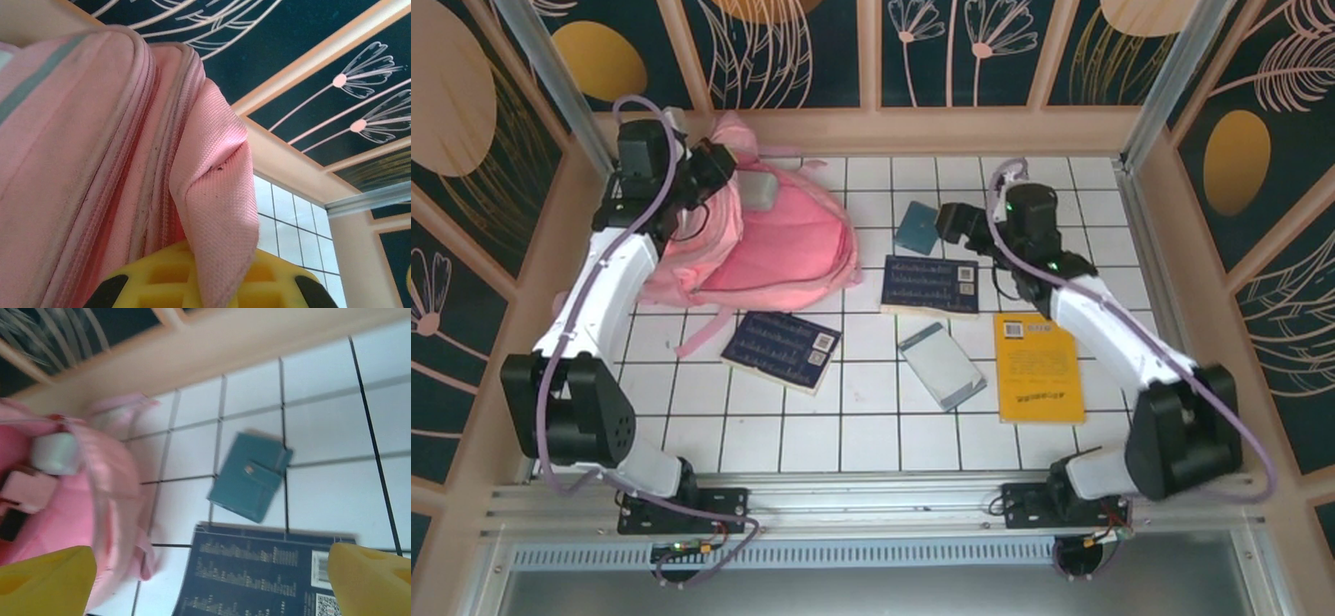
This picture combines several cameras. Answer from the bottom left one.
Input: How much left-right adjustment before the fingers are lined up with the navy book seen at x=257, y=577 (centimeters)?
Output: 5 cm to the right
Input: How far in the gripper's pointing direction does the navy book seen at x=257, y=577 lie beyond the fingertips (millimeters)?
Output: 121 mm
